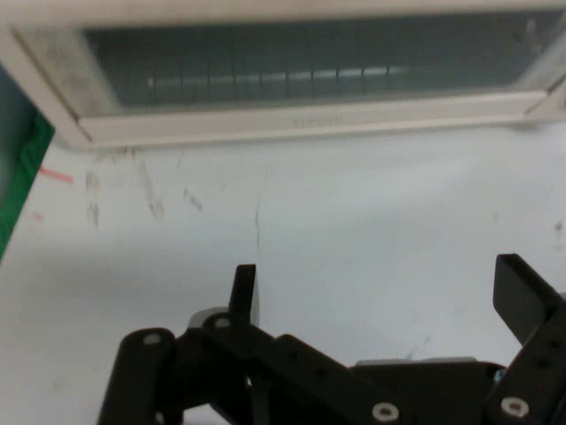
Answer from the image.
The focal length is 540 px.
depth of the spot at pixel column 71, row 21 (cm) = 35.8
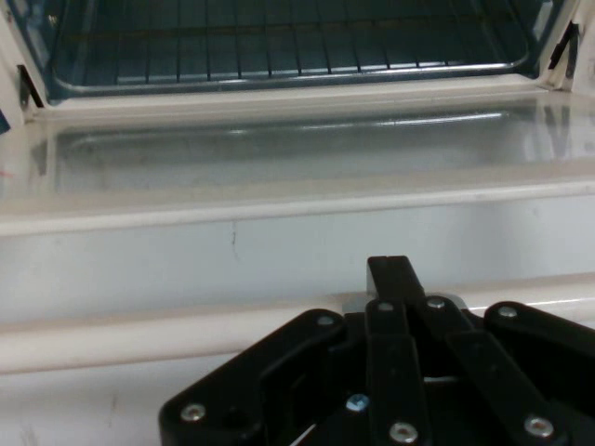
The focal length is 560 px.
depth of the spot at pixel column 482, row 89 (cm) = 46.8
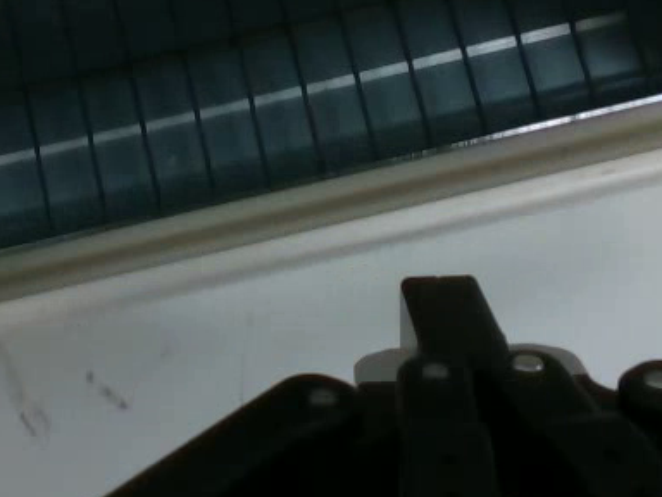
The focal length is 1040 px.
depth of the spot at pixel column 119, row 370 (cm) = 49.7
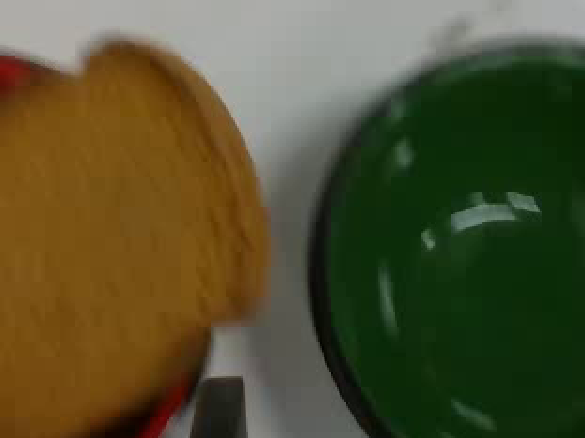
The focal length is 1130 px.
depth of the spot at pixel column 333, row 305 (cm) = 35.5
